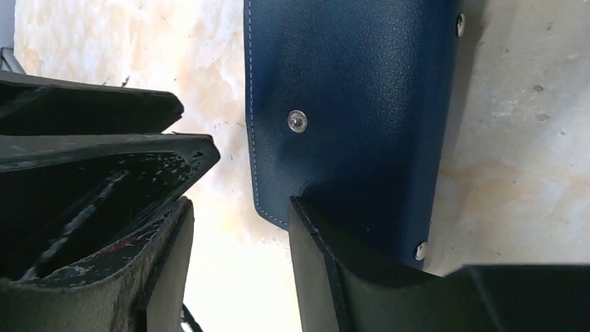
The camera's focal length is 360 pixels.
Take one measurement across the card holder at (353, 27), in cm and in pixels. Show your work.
Actual size ≈ 7.4 cm
Edges: (246, 97), (446, 116)
Size in pixels = sqrt((446 - 246)^2 + (116 - 97)^2) = 201 px
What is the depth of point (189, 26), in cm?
21.3
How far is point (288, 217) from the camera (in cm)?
15.2
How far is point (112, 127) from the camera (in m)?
0.157
